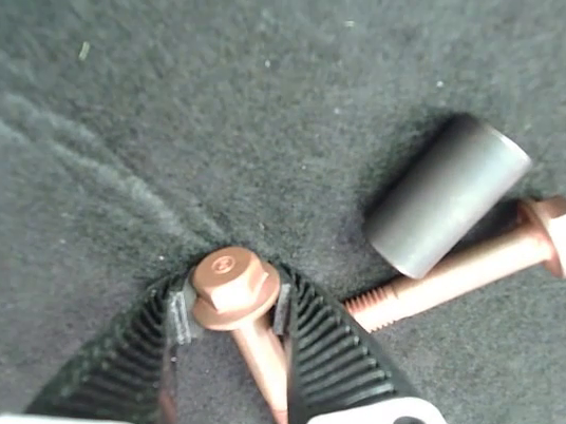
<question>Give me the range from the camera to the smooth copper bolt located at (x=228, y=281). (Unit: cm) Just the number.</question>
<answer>9.8</answer>
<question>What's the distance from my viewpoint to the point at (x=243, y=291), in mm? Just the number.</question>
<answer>99</answer>
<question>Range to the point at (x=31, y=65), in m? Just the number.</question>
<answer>0.086</answer>
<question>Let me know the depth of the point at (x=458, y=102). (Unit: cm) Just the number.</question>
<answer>9.6</answer>
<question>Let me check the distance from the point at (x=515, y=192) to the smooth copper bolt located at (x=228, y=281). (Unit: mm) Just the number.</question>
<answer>65</answer>
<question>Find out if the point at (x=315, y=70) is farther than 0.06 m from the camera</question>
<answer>yes</answer>
